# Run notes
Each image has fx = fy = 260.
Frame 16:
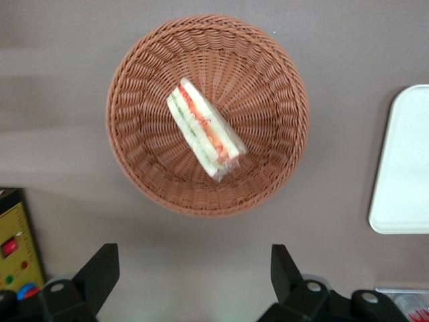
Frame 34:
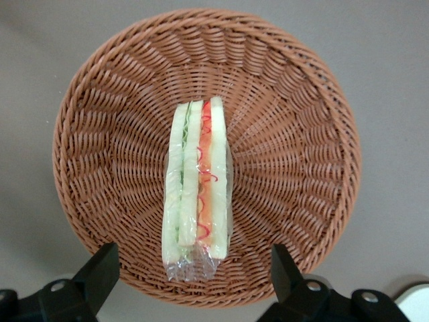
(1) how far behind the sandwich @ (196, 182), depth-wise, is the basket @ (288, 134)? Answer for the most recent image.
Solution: 7cm
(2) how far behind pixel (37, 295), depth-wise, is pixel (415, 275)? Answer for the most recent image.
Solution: 22cm
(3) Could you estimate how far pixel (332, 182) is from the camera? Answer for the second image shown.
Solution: 25cm
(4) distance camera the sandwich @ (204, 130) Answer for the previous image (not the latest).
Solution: 33cm
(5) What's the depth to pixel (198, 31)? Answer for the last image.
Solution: 23cm
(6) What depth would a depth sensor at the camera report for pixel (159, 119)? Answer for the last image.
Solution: 28cm
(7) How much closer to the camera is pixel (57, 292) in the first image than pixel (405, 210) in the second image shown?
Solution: 20cm
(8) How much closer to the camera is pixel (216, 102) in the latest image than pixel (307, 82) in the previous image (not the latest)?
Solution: 16cm
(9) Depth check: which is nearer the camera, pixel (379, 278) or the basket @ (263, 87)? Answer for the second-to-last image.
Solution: the basket @ (263, 87)
